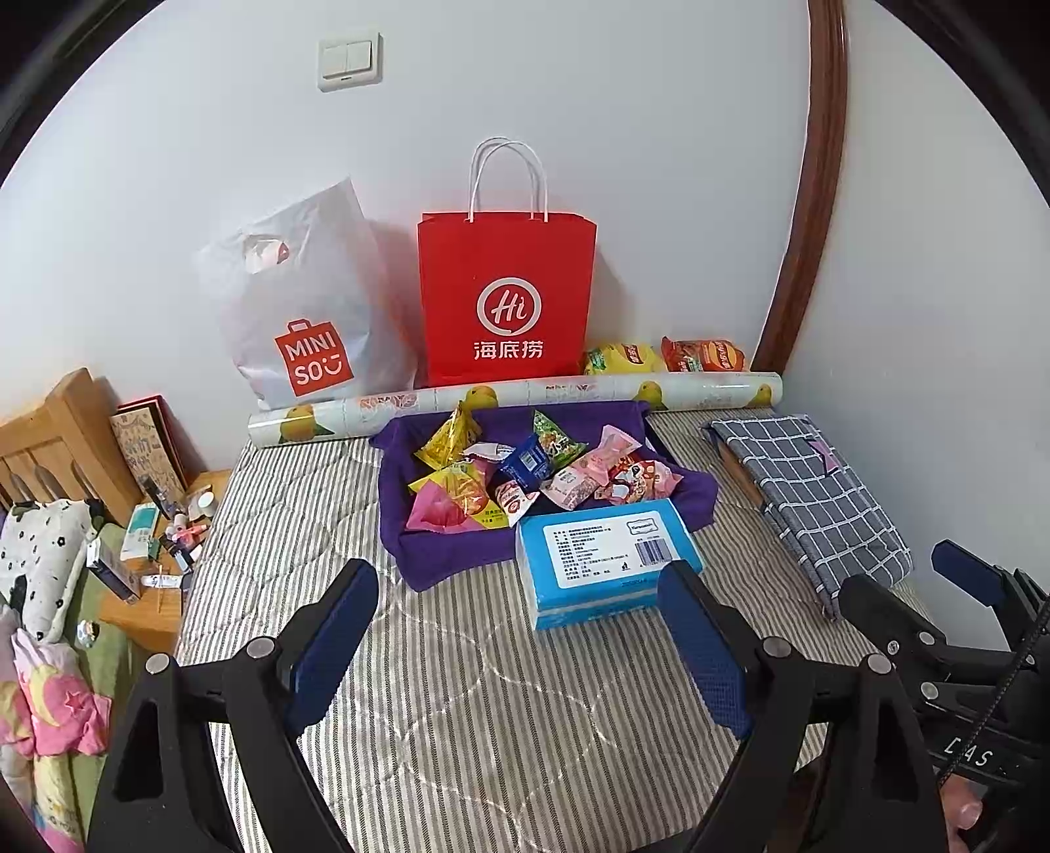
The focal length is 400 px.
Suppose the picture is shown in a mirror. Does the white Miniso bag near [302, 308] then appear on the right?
yes
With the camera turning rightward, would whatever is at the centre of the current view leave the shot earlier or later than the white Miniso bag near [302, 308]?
later
